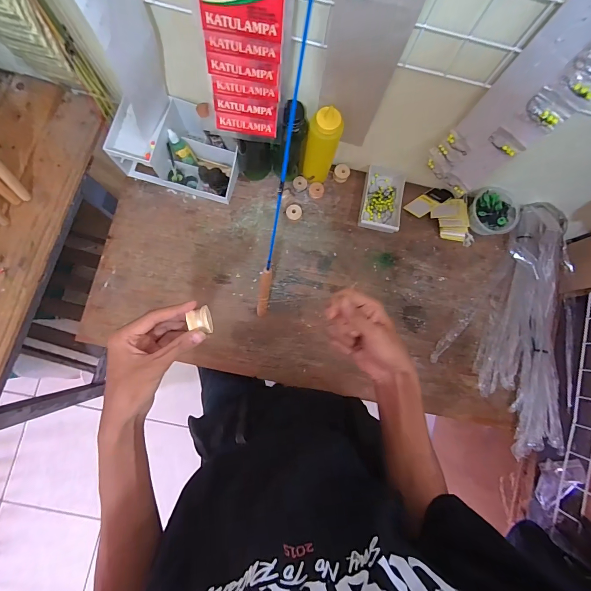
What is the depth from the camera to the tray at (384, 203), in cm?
71.2
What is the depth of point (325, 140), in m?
0.601
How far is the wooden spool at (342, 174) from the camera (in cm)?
71.6
